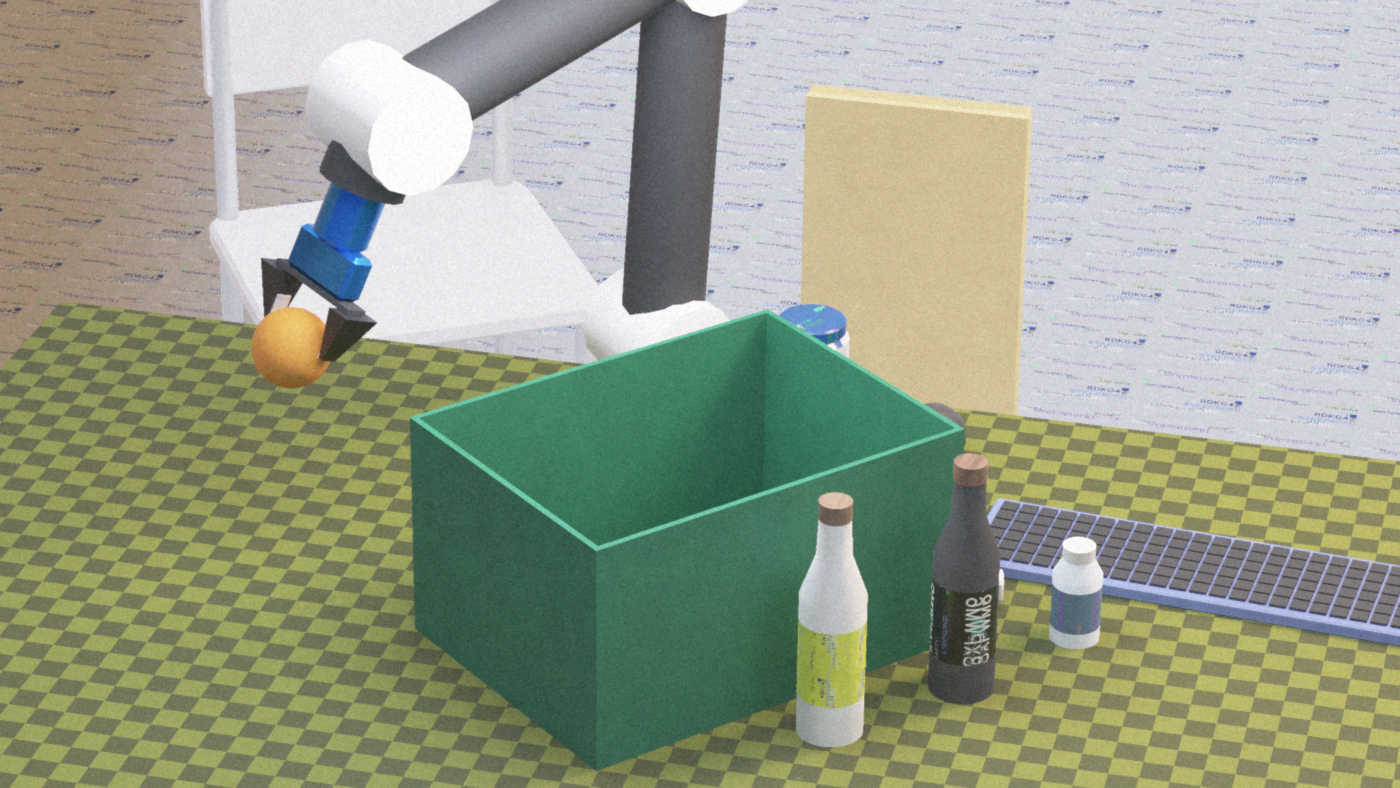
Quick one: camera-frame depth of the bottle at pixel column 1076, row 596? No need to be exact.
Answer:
Roughly 3.8 m.
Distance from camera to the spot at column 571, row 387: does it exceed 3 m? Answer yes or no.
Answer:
Yes.
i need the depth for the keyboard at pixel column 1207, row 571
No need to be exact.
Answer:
Roughly 3.9 m.
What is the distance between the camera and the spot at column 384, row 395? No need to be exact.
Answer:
Roughly 4.3 m.
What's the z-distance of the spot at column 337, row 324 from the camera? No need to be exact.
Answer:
Roughly 3.9 m.
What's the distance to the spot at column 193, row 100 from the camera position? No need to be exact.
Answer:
Roughly 7.1 m.
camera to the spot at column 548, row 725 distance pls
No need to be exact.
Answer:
Roughly 3.7 m.
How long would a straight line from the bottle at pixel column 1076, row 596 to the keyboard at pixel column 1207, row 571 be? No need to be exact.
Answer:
Roughly 0.2 m.
